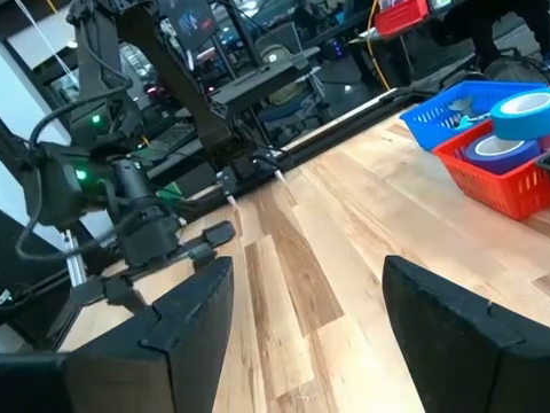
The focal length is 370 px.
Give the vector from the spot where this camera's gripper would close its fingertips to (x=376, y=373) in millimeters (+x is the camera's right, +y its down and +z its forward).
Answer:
(63, 104, 161)

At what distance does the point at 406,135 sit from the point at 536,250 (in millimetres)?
359

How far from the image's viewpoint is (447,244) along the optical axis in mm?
350

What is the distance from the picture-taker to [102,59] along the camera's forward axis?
0.450m

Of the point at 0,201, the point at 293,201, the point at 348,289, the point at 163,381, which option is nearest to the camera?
the point at 163,381

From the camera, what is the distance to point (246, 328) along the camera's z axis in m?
0.386

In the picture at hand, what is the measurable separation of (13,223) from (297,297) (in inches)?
139.06

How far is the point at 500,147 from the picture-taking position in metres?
0.357

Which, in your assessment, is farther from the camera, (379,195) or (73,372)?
(379,195)

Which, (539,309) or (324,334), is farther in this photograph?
(324,334)

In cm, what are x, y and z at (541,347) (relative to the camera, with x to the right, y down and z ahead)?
(4.1, 2.2, 5.6)

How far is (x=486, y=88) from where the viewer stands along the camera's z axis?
0.494m

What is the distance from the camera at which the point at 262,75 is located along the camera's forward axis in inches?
51.40

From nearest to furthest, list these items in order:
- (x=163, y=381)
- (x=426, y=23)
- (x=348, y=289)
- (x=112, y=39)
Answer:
(x=163, y=381) → (x=348, y=289) → (x=112, y=39) → (x=426, y=23)

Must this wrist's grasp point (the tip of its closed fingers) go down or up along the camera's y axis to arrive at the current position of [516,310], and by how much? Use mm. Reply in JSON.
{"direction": "down", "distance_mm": 55}

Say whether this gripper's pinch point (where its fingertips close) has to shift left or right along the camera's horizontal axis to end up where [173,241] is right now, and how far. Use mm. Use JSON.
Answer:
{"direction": "left", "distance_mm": 112}

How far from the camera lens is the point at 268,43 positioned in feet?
11.681

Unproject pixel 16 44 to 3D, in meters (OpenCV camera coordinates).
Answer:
(-2.387, -1.498, 3.392)

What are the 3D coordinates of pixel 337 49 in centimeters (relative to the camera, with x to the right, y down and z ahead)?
(61.6, -154.1, 361.4)

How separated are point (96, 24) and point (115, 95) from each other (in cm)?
11.3

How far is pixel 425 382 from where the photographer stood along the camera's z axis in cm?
8.1

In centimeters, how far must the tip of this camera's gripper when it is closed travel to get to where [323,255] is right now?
33.0

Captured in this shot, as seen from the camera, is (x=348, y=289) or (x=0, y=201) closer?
(x=348, y=289)

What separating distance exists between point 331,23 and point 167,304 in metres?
4.017

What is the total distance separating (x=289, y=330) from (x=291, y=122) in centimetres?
319.9

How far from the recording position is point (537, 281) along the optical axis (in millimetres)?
270

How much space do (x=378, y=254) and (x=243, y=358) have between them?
17.2cm
